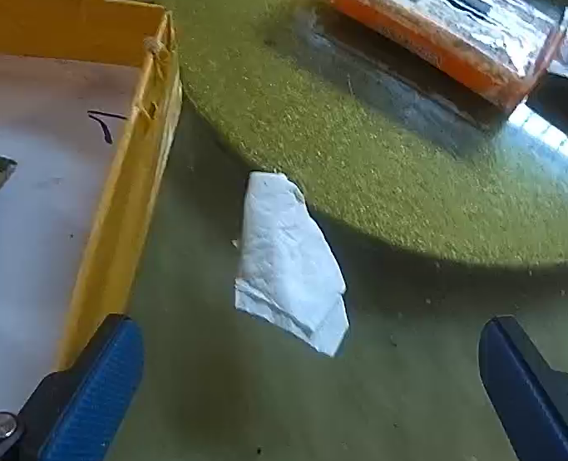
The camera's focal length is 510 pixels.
Is the camera more than 10 cm away from the green turntable seen at (318,137)? (Y/N) Answer: Y
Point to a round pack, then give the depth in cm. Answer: No round pack in this image
Point to a yellow box. Answer: (143,120)
Using depth, how far is the spot at (321,347) from the spot at (170,254)? Use cm. Answer: About 7 cm
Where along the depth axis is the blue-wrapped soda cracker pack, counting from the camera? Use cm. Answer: Blue-wrapped soda cracker pack not found
does the crumpled white tissue sit closer to the lens than the spot at (565,59) does
(Y/N) Answer: Y
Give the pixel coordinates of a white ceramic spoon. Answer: White ceramic spoon not found
From where this photo was taken, how far away is the spot at (503,354)? Use cm. Answer: About 10 cm
